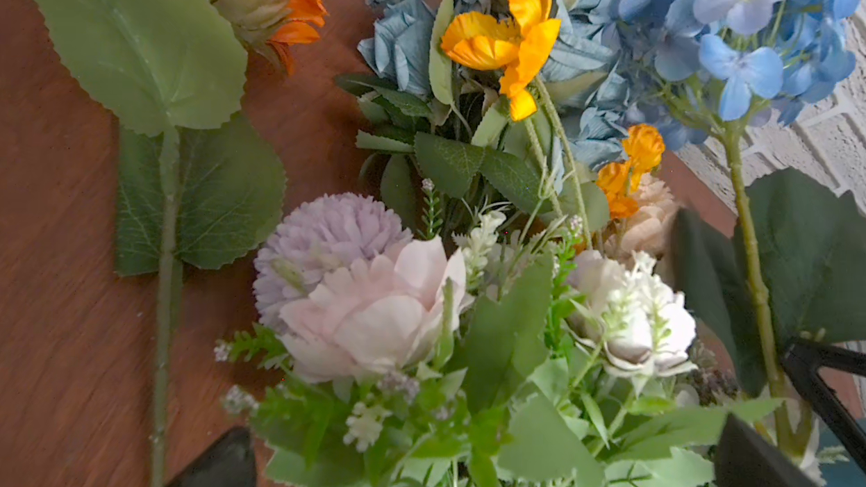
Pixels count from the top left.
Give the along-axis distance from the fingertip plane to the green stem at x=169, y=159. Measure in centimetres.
9.3 cm

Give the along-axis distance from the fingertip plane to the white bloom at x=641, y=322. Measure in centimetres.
6.4 cm

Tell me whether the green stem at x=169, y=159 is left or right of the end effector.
left

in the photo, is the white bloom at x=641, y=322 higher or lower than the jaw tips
higher

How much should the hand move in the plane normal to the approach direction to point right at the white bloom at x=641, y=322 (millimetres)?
55 mm to the right, then 28 mm down

